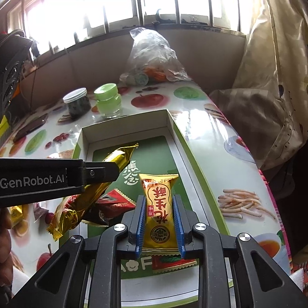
the yellow peanut-crisp packet at x=160, y=209 depth estimate (mm)	110
distance the spot at x=218, y=44 to the red packet at x=117, y=201 (mm)	657
the red packet at x=117, y=201 camera distance (mm)	151
more distant of the spot at x=165, y=260 / the spot at x=46, y=191	spot at x=165, y=260
the spot at x=33, y=148 depth estimate (mm)	282
camera range to the spot at x=275, y=227 (mm)	106
more remote of the spot at x=235, y=207 and the spot at x=59, y=136	spot at x=59, y=136
